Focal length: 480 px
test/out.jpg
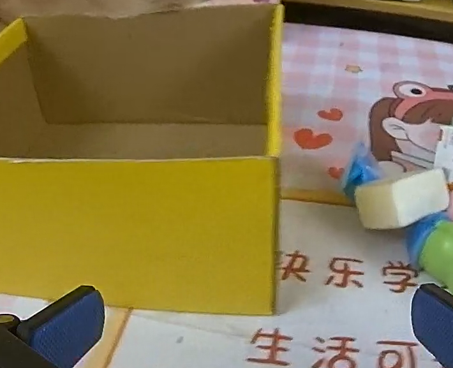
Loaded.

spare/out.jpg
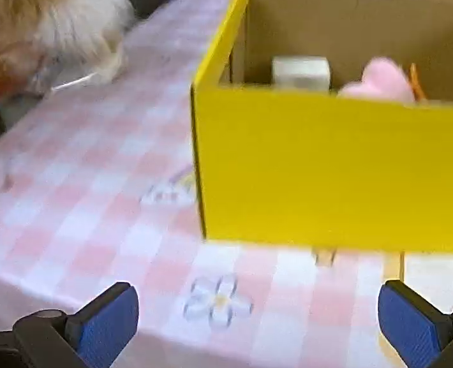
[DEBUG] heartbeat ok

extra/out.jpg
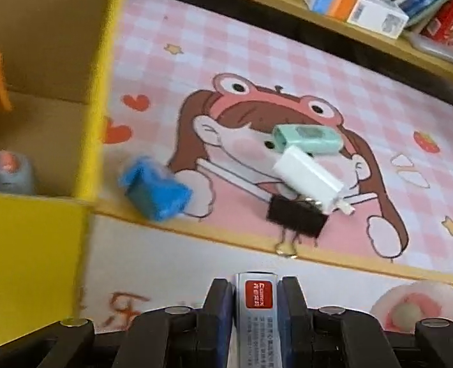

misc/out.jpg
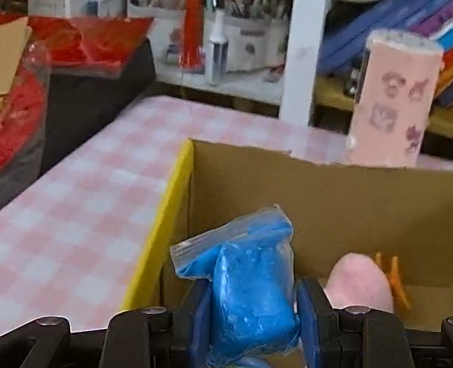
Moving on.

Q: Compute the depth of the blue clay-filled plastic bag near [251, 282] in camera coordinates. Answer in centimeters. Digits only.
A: 14
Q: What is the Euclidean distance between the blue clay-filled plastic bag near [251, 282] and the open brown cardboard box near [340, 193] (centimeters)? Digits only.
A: 22
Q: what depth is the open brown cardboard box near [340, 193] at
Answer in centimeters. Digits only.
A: 35
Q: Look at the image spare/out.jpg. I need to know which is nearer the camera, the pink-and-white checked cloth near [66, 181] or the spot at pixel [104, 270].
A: spot at pixel [104, 270]
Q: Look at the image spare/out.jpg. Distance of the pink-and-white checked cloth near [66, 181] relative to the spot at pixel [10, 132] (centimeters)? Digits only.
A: 12
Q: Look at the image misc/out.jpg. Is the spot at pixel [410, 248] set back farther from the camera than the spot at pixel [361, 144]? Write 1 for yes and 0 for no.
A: 0
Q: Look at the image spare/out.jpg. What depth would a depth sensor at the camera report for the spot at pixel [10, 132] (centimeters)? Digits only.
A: 44
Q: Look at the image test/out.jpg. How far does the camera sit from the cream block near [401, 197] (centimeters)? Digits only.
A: 29
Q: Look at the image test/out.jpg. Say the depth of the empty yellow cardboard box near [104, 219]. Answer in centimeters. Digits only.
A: 24
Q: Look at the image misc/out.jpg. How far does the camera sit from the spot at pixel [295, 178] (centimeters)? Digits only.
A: 35
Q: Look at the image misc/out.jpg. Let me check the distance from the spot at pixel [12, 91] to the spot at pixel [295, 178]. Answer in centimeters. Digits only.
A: 43
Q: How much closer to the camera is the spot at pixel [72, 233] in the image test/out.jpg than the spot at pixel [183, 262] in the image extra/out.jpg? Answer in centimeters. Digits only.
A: 4
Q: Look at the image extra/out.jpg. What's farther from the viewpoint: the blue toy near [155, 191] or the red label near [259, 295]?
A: blue toy
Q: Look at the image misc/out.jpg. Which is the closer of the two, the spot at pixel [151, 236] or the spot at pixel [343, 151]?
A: spot at pixel [151, 236]
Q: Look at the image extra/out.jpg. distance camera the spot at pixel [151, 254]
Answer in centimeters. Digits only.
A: 29
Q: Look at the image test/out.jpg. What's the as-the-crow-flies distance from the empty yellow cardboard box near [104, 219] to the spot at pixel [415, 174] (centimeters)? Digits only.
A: 20
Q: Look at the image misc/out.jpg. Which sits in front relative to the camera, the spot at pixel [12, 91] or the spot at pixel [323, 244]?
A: spot at pixel [323, 244]
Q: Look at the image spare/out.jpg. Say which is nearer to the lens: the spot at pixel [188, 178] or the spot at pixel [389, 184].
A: spot at pixel [389, 184]
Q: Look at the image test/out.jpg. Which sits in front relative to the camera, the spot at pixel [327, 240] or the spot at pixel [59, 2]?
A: spot at pixel [327, 240]
